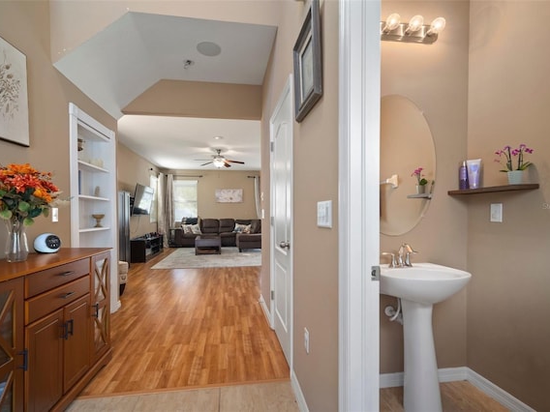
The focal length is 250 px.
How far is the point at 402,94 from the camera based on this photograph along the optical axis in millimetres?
1694

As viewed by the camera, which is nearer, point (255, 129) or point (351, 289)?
point (351, 289)

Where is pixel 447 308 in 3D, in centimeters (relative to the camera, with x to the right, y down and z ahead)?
(118, 70, 173)

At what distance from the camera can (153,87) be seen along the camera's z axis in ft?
10.0

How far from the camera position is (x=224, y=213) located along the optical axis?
8944 mm

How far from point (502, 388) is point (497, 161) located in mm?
1372

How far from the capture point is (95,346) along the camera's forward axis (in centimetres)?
171

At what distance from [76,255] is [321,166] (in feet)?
5.35

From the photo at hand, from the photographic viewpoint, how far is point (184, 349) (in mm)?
2081

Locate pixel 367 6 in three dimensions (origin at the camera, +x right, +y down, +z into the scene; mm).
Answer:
(327, -711, 892)

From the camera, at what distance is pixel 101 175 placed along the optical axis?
2875mm

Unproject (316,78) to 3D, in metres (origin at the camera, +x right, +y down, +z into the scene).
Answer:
(0.19, -0.59, 1.16)

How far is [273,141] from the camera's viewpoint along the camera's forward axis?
2.38 metres

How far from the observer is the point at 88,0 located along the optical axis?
194 cm

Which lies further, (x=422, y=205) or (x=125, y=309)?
(x=125, y=309)

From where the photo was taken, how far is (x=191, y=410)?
4.75ft

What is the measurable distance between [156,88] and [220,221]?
18.7 feet

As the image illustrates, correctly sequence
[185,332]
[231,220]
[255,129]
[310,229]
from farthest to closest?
1. [231,220]
2. [255,129]
3. [185,332]
4. [310,229]

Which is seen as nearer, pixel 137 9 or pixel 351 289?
pixel 351 289

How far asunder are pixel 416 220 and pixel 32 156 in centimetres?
277

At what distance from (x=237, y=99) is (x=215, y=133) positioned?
1869 mm

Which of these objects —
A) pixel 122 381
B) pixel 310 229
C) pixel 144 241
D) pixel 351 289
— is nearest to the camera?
pixel 351 289

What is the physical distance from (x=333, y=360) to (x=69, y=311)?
1522mm
